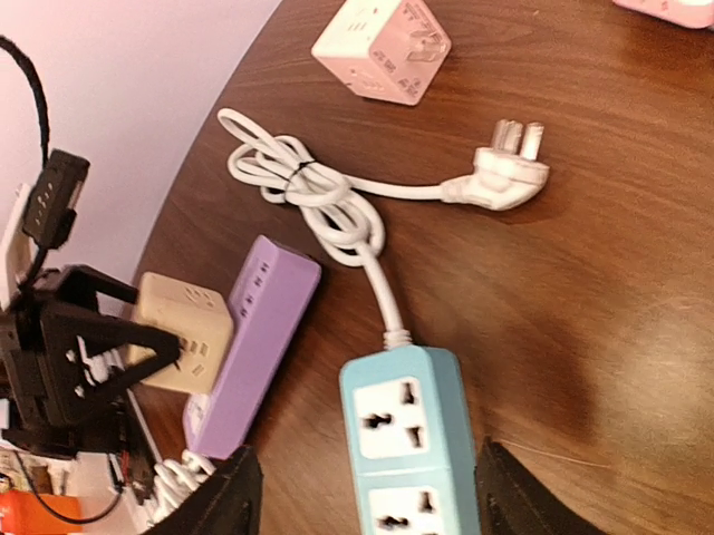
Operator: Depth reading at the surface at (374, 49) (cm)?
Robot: Somewhere near 20 cm.
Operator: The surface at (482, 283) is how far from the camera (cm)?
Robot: Roughly 18 cm.
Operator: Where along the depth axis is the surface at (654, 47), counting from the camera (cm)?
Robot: Close to 15 cm.
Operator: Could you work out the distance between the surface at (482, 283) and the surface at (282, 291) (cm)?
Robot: roughly 11 cm
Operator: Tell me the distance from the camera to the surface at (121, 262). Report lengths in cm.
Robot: Depth: 47 cm.
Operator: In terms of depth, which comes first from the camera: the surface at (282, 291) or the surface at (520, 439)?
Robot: Should be the surface at (520, 439).
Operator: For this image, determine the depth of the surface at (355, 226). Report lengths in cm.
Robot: The depth is 22 cm.
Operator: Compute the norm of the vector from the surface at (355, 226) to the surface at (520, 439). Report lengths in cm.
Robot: Straight line: 15 cm.
